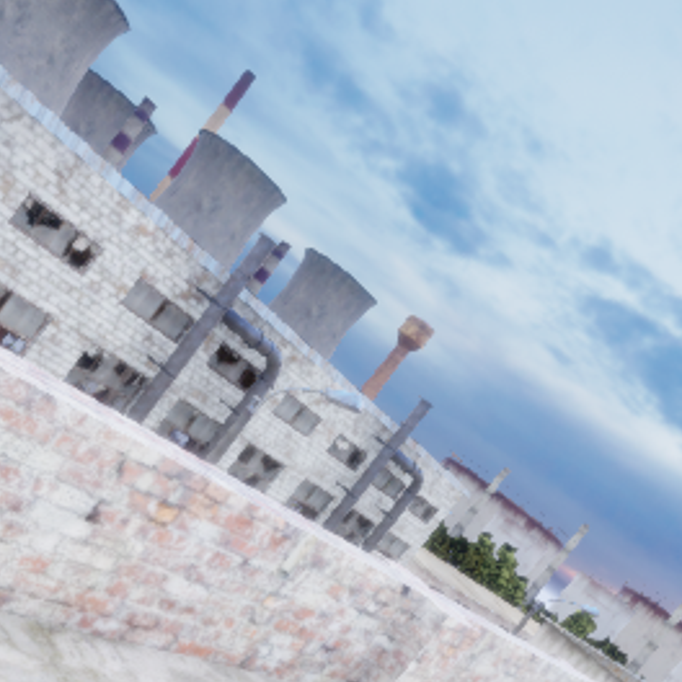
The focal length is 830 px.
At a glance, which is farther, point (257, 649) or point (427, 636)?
point (427, 636)

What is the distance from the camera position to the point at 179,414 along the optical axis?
5926cm

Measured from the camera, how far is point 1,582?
9.06 ft

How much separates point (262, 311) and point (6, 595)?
27.3m

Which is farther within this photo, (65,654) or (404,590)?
(404,590)

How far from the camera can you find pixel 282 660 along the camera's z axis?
423 cm

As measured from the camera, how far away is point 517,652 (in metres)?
6.54

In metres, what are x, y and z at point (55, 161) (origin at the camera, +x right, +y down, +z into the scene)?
(-7.77, -4.62, 23.02)

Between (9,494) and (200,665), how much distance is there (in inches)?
59.8

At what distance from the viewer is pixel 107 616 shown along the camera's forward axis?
3189mm

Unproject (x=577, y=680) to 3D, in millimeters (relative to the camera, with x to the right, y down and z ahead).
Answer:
(2393, 3482, 8074)

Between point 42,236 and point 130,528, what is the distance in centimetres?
4342

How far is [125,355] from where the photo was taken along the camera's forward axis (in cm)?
2711

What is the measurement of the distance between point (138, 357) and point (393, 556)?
911 inches

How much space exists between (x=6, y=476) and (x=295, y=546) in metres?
1.61

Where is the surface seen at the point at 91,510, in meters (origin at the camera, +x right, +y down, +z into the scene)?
(-0.91, 0.63, 2.90)

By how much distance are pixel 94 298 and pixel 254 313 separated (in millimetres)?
6450

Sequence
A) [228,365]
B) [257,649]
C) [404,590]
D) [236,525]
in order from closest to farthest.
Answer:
[236,525] < [257,649] < [404,590] < [228,365]

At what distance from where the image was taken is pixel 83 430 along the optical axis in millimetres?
2733

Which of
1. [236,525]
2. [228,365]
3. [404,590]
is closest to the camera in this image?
[236,525]

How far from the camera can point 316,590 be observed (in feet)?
13.5

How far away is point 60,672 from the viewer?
2.70 metres

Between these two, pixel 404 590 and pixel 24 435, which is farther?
pixel 404 590
